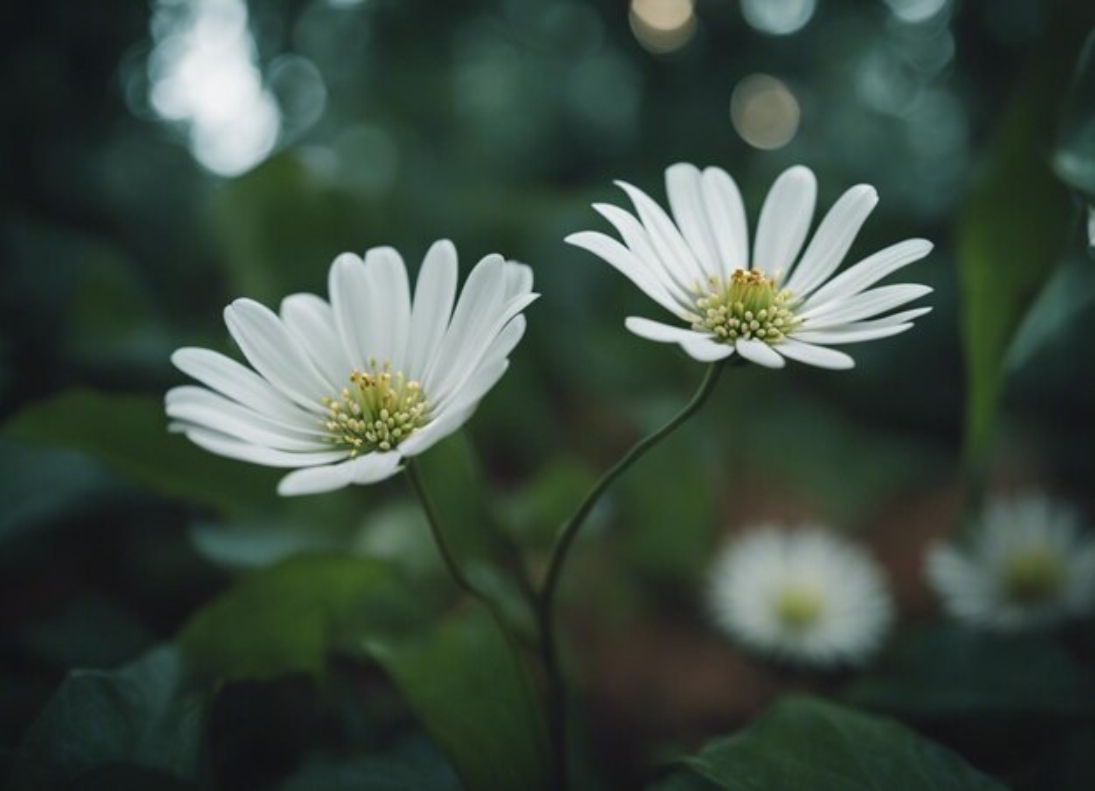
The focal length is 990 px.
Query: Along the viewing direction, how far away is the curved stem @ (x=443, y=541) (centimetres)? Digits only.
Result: 11.5
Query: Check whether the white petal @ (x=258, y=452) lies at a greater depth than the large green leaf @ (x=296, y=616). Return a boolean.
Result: false
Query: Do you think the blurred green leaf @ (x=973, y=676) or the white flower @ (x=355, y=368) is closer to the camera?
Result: white flower
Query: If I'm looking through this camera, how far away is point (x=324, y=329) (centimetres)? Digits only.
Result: 13.0
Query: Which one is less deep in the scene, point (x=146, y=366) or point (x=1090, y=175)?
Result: point (x=1090, y=175)
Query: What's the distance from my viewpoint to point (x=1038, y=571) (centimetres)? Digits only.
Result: 19.9
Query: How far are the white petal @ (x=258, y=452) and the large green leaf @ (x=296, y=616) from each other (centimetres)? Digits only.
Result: 4.2
